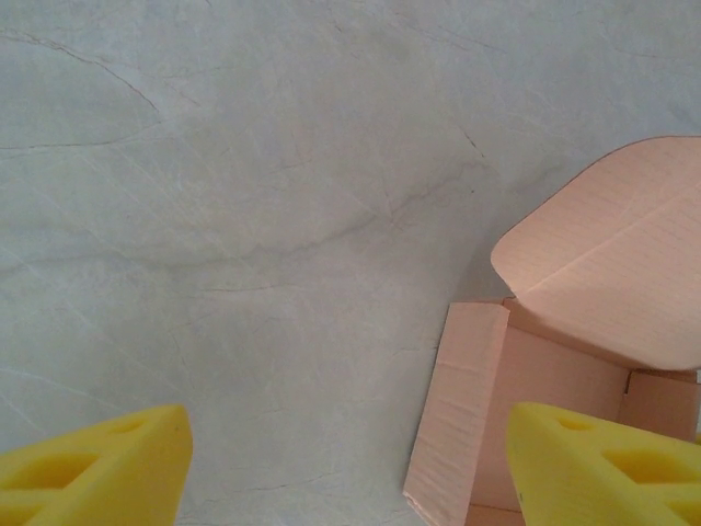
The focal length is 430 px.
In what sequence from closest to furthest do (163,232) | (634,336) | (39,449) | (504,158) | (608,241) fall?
1. (39,449)
2. (608,241)
3. (163,232)
4. (634,336)
5. (504,158)

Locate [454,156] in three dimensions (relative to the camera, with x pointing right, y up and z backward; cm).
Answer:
(6.0, 5.9, -23.5)

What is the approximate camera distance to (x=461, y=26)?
0.240m

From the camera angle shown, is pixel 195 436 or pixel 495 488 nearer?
pixel 195 436

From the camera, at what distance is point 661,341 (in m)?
0.218

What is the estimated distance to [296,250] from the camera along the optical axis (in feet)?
0.659

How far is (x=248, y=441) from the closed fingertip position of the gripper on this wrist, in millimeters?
115

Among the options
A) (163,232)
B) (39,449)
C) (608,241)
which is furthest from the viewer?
(163,232)

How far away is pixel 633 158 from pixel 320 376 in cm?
15.1

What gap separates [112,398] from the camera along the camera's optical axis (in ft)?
0.561

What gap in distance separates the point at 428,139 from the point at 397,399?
5.39 inches

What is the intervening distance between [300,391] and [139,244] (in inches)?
3.77

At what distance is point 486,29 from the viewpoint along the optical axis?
0.247 m

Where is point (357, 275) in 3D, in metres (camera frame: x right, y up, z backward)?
(0.007, -0.005, -0.212)

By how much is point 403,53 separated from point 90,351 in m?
0.205

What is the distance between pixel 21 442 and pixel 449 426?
17.6 cm

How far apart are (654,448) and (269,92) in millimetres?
190

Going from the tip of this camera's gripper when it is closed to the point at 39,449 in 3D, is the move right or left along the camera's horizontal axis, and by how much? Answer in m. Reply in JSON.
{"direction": "left", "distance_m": 0.051}

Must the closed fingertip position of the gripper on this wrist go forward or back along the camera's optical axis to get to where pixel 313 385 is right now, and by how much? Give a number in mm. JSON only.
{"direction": "forward", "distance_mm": 109}

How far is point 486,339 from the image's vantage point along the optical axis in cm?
19.7

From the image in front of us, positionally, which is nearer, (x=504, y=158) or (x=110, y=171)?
(x=110, y=171)

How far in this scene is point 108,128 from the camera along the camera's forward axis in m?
0.174

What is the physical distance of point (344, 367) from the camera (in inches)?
8.19

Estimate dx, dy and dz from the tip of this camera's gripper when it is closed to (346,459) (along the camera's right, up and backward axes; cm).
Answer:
(0.0, -5.9, -11.4)

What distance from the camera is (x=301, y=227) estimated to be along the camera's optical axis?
0.203m

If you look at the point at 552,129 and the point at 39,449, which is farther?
the point at 552,129

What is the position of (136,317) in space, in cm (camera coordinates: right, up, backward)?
(-8.5, -2.2, -17.5)
